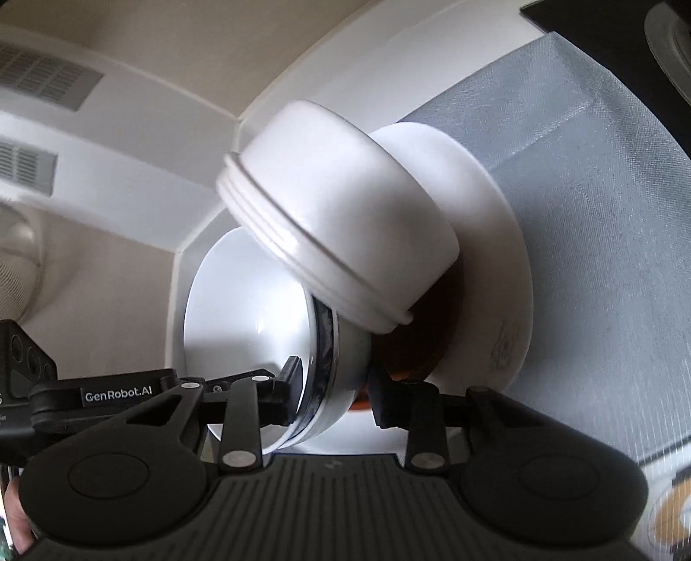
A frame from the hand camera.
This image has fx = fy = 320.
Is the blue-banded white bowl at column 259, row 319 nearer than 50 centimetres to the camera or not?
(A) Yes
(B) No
A
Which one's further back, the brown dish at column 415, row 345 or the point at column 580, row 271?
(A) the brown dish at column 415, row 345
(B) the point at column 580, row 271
A
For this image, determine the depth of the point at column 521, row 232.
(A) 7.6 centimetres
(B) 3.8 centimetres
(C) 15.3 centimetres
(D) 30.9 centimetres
C
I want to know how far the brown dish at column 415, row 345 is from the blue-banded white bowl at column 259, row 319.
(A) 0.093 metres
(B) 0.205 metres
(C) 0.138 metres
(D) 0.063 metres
A
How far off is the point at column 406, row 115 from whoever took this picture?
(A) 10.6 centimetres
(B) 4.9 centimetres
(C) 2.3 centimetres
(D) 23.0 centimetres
D
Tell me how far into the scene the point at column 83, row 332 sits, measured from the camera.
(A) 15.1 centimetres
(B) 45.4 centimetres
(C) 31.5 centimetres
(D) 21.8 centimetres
C
